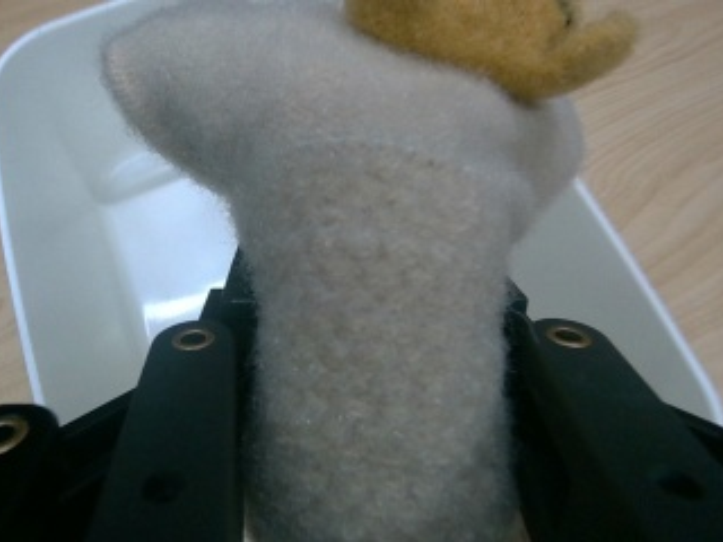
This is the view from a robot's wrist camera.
Q: As seen in the photo, which lies farther from the camera: the spot at (129, 321) or the spot at (459, 202)?
a: the spot at (459, 202)
b: the spot at (129, 321)
A: b
Q: As seen in the photo, which lies farther from the camera: the spot at (453, 102) or the spot at (100, 231)?
a: the spot at (100, 231)
b: the spot at (453, 102)
A: a
Q: As seen in the photo, which lies farther from the camera: the spot at (157, 213) or the spot at (93, 443)?
a: the spot at (93, 443)
b: the spot at (157, 213)
A: b
Q: I want to know how far the spot at (362, 28) is from the camera.
a: 9.2 cm
b: 18.3 cm
c: 4.6 cm
d: 2.3 cm
A: a
Q: Please determine how far apart the spot at (453, 102) and the spot at (100, 231) are.
a: 52.7 cm
b: 25.1 cm
c: 12.0 cm
d: 5.7 cm
A: b
